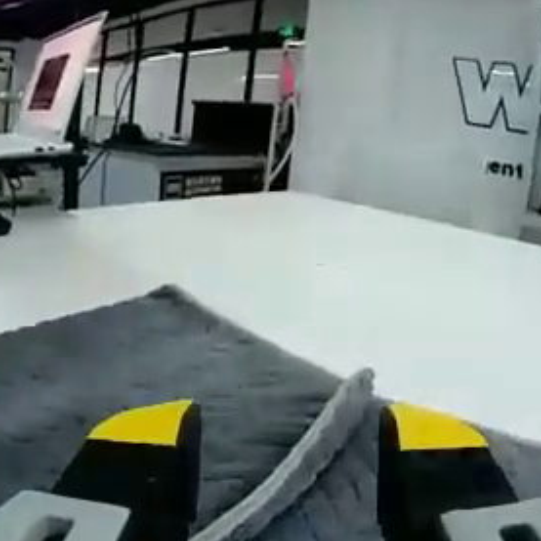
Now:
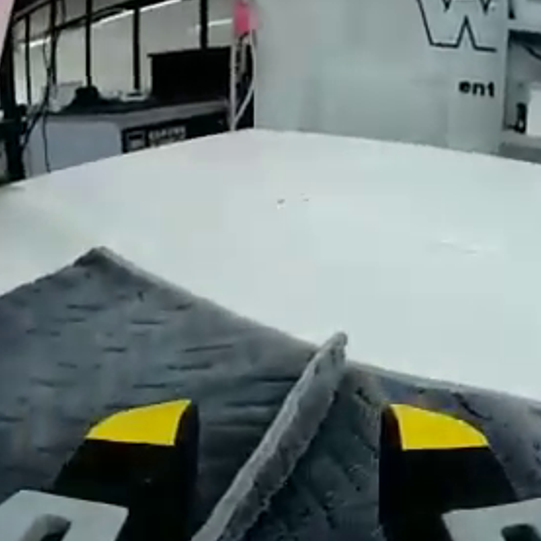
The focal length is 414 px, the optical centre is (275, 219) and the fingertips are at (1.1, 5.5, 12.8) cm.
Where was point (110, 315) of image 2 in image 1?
[185, 340]
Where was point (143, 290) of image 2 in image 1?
[211, 324]
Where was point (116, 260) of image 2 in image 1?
[185, 297]
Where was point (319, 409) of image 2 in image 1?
[340, 436]
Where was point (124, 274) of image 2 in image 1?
[193, 309]
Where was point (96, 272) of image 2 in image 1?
[169, 304]
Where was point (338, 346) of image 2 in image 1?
[366, 377]
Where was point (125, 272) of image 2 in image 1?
[194, 308]
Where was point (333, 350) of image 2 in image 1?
[361, 379]
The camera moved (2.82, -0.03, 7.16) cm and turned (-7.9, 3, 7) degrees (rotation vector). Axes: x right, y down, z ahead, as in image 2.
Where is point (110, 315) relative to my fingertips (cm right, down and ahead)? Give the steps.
In image 1: (185, 340)
Lens distortion: too large to triangulate
Depth ≈ 24.6 cm
Right of the camera ≈ -10.7 cm
Down from the camera ≈ 6.2 cm
Offset = (right, down, depth) - fingertips = (-10.7, 6.2, 24.6) - (1.1, 5.5, 12.8) = (-11.8, 0.7, 11.8) cm
Is that point where the fingertips would close? no
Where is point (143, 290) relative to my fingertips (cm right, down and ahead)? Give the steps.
In image 1: (211, 324)
Lens distortion: too large to triangulate
Depth ≈ 27.5 cm
Right of the camera ≈ -9.2 cm
Down from the camera ≈ 5.0 cm
Offset = (right, down, depth) - fingertips = (-9.2, 5.0, 27.5) - (1.1, 5.5, 12.8) = (-10.3, -0.5, 14.7) cm
Is that point where the fingertips would close? no
